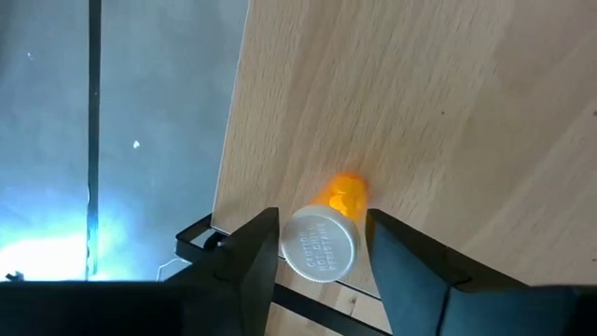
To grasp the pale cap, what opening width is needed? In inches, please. 1
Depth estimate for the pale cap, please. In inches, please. 4
